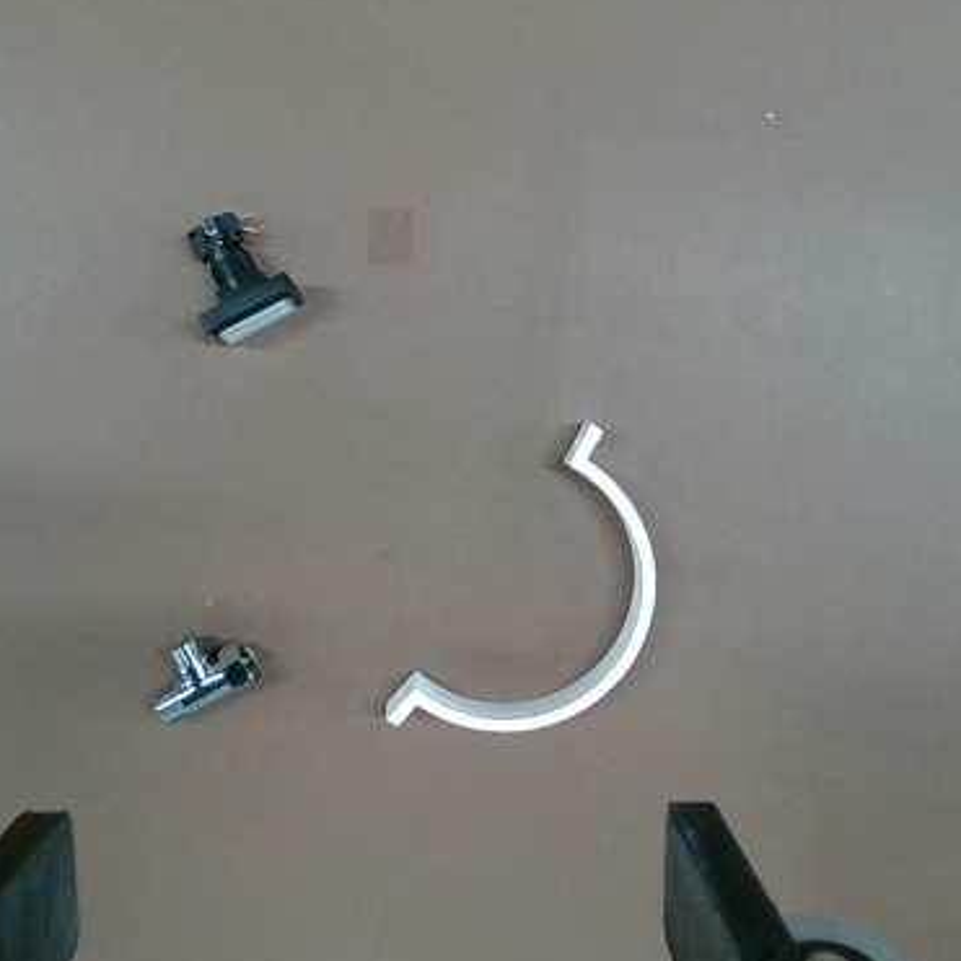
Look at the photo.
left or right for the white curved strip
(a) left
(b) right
b
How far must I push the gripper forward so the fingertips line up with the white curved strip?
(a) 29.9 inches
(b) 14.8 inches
b
